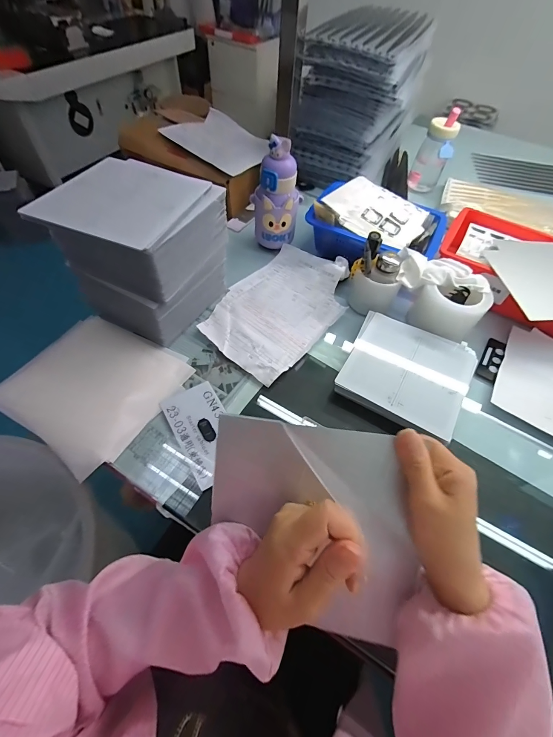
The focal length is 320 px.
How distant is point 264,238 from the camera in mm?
686

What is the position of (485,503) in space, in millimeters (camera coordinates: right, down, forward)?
(291, 189, 449)

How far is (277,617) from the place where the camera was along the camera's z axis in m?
0.22

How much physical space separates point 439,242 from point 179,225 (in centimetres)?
49.6

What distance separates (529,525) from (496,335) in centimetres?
32.9

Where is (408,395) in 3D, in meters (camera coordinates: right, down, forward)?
(0.200, 0.040, 0.488)

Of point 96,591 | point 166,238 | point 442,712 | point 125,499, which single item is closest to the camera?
point 442,712

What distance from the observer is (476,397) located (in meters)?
0.53

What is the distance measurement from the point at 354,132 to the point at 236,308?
1.813 ft

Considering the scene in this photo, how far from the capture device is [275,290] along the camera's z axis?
0.64 meters

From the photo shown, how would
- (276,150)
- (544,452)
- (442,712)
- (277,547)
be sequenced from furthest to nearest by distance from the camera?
(276,150) → (544,452) → (442,712) → (277,547)

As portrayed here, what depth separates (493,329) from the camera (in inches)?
24.10

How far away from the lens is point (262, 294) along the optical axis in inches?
24.95

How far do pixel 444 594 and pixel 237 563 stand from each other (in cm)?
16.1

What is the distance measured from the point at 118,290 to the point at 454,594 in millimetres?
519

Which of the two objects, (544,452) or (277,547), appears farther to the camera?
(544,452)

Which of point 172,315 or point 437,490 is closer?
point 437,490

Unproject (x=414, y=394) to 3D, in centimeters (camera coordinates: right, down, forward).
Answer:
(20.9, 4.0, 48.9)

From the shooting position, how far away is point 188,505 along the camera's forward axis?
1.374ft

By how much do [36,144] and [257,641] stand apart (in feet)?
8.65

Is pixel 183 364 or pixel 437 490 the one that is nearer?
pixel 437 490

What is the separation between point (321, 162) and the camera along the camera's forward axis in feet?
2.76

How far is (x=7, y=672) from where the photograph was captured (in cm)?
22.5
